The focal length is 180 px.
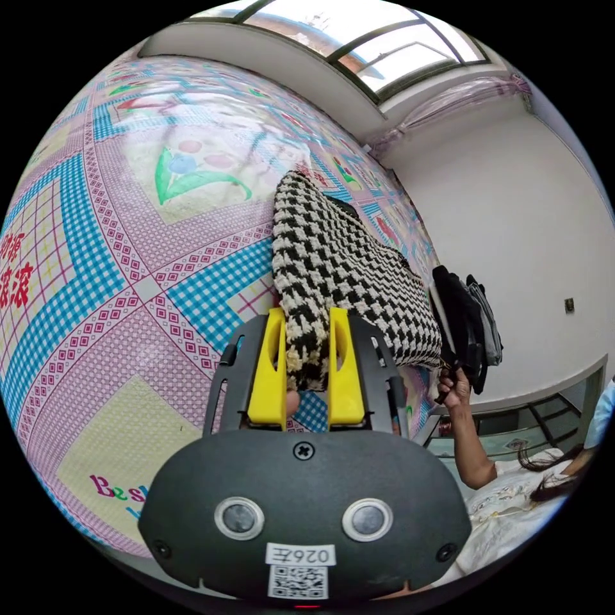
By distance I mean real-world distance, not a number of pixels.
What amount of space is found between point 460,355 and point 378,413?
757 mm

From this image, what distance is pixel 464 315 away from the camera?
0.56 m

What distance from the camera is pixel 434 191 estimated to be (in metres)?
1.07

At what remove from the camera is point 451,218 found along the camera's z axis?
101.2 centimetres

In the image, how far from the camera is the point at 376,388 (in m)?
0.07

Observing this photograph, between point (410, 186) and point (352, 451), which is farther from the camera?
point (410, 186)

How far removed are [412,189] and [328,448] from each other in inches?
73.37

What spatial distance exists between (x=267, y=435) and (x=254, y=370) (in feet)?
0.11

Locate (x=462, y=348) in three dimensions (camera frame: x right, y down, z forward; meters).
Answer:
(0.593, 0.133, 0.551)

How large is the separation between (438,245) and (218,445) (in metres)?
1.57

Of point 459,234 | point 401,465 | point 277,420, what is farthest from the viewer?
point 459,234

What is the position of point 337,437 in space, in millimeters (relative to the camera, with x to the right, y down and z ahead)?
(8, 39, 49)

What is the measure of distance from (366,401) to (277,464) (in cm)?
4.2

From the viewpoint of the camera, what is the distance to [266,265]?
0.17 metres

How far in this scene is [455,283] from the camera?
0.56 meters

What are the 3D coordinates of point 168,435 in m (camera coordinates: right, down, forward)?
(-0.088, 0.074, 0.074)

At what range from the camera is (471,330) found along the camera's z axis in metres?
0.53

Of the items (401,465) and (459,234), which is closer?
(401,465)

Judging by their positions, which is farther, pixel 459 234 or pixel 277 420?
pixel 459 234

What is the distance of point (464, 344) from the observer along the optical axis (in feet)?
1.79

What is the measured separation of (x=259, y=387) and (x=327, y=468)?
4.4cm

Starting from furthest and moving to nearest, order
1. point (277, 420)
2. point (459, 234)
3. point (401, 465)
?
point (459, 234), point (277, 420), point (401, 465)

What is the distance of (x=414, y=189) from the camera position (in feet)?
3.95
